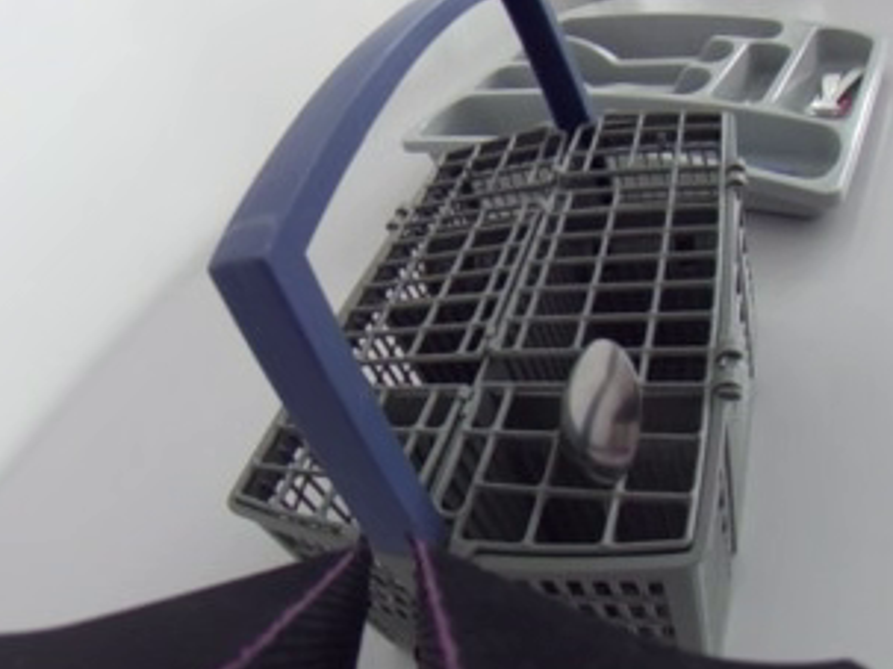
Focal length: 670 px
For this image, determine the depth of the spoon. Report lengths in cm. 15.4 centimetres
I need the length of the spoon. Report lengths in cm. 3.4 centimetres
